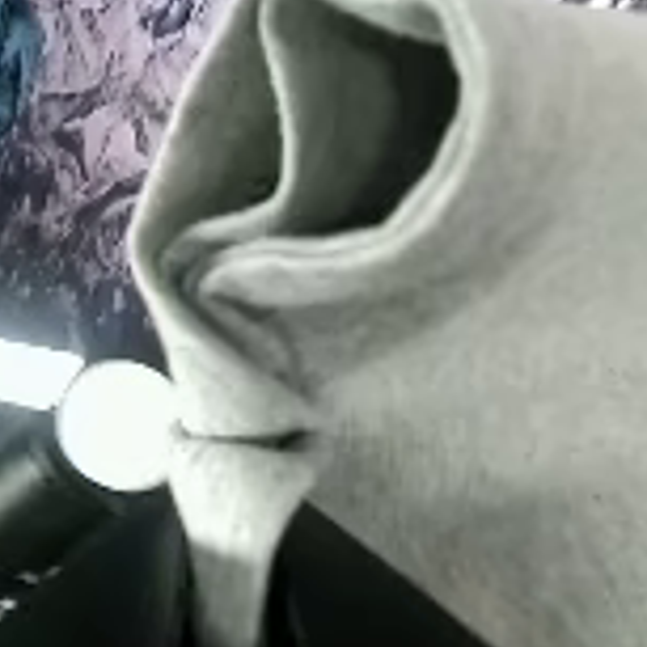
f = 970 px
- I want to know how far pixel (x=14, y=623) is from the camera.
- 10.3cm
- How far does pixel (x=336, y=560) lie from the point of view of this shot?
- 12.7cm
- At what distance from the camera does pixel (x=99, y=564) appear?
- 12.0cm
- Pixel (x=78, y=585) closer than 20cm to the lens? Answer yes or no.
- yes
- Which is nearer in depth, pixel (x=162, y=509) or pixel (x=44, y=611)?
- pixel (x=44, y=611)
